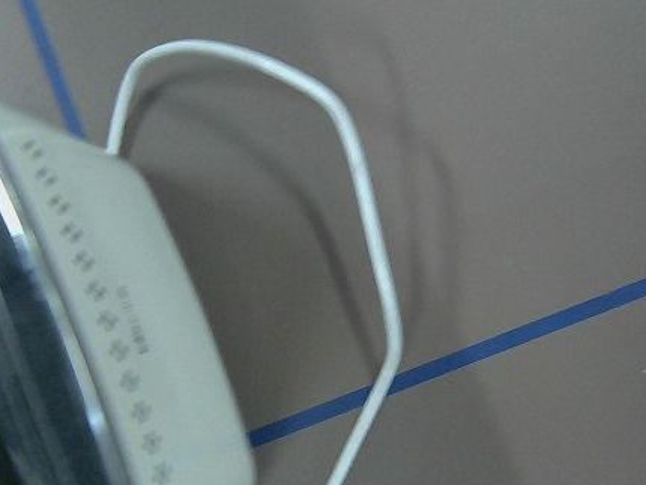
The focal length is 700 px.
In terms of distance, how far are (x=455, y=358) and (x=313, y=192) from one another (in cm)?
13.6

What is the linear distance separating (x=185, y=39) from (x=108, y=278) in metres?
0.199

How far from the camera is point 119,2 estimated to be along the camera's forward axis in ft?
1.563

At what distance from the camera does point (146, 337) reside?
1.134 feet

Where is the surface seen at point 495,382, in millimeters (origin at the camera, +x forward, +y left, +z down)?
(415, -104, 85)

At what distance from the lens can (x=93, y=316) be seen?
305 millimetres

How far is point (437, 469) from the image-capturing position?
41.6 cm

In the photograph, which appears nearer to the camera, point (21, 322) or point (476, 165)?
point (21, 322)

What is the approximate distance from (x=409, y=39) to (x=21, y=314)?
284 mm

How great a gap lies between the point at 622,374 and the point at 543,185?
12.4 cm

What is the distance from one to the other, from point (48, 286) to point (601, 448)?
0.315 metres

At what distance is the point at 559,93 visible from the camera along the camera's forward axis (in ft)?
1.392

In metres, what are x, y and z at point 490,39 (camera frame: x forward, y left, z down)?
(0.435, -0.106, -0.128)

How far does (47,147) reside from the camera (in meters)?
0.336

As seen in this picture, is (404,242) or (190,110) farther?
(190,110)

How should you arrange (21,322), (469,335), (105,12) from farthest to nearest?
1. (105,12)
2. (469,335)
3. (21,322)

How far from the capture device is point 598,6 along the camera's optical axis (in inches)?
16.75

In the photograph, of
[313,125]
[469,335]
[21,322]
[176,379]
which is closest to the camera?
[21,322]

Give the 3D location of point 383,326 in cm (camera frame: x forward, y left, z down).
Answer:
(42.9, -3.8, 5.2)

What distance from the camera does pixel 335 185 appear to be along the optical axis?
17.38 inches

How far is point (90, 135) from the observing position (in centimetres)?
47.1

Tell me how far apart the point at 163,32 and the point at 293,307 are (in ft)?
0.656

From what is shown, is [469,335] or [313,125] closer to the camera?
[469,335]
